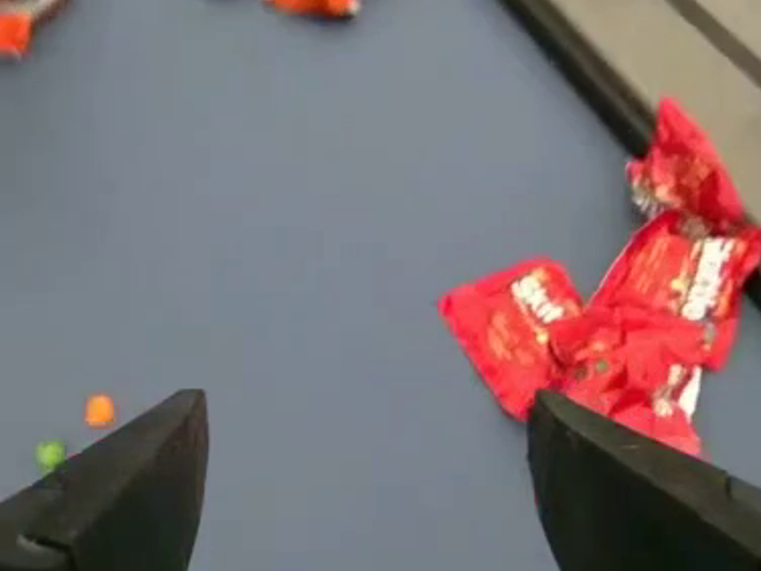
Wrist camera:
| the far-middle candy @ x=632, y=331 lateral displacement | 0.147 meters right |
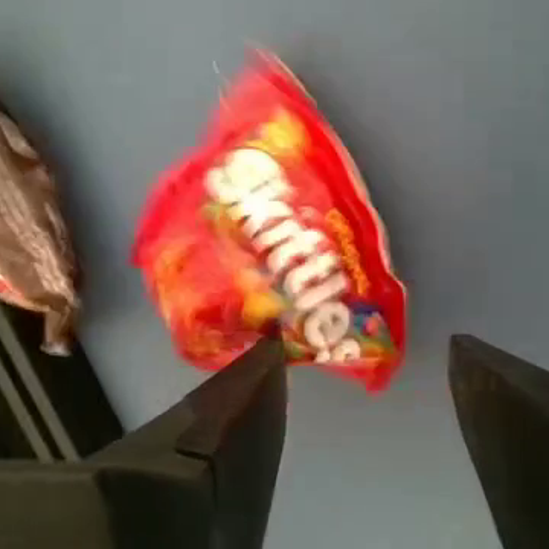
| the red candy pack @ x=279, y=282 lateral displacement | 0.019 meters left |
